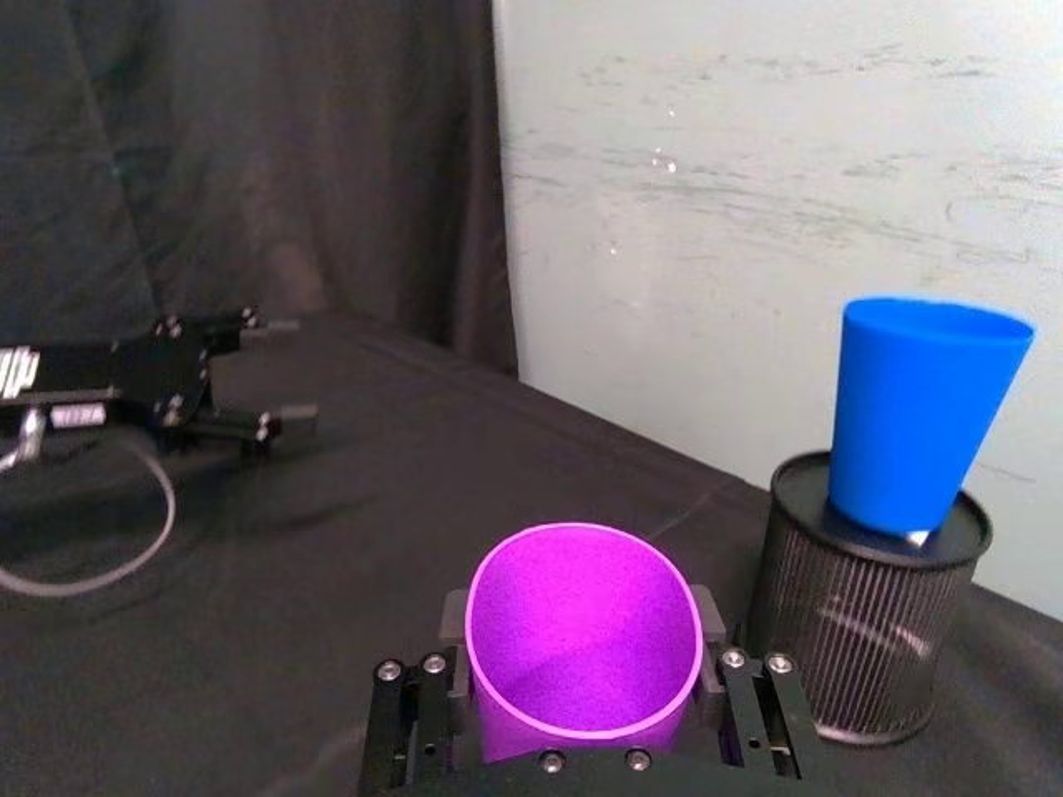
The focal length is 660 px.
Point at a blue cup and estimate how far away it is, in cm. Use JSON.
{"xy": [927, 369], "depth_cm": 22.1}
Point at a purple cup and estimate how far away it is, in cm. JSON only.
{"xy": [582, 615], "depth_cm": 17.0}
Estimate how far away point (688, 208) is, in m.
0.762
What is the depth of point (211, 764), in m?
0.263
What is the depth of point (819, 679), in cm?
27.1
